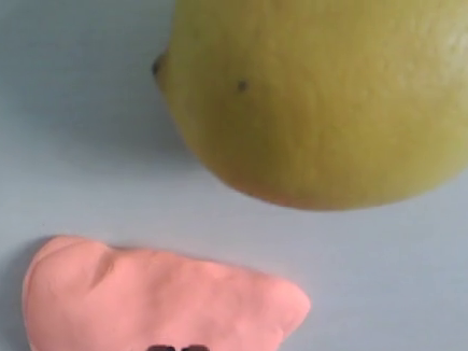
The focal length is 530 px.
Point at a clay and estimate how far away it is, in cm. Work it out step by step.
Pixel: (100, 302)
Edges: (23, 297), (283, 340)
Size in the image = √((283 − 23)² + (340 − 297)²) = 264 px
Real size ≈ 7.6 cm
Depth = focal length × real size ÷ size in the image = 530 × 7.6 ÷ 264 = 15.3 cm
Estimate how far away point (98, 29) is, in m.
0.14
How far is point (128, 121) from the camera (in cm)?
14.4
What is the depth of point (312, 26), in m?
0.08
